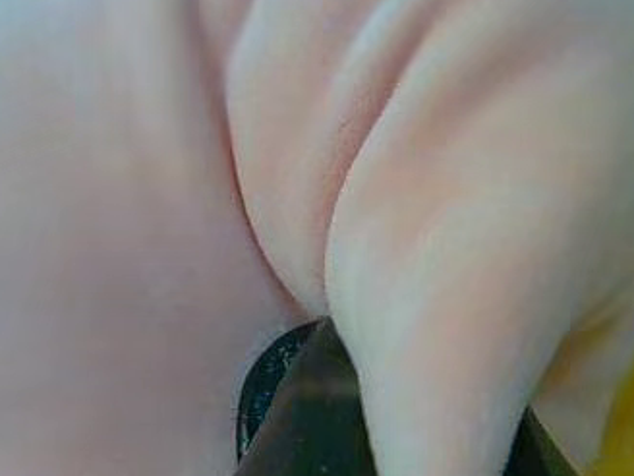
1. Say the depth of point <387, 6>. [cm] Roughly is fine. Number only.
9
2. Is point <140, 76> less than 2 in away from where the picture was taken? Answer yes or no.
No
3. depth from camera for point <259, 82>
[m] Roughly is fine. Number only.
0.10
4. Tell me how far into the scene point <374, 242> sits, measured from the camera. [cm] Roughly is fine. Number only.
7
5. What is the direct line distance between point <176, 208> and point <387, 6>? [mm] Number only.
37
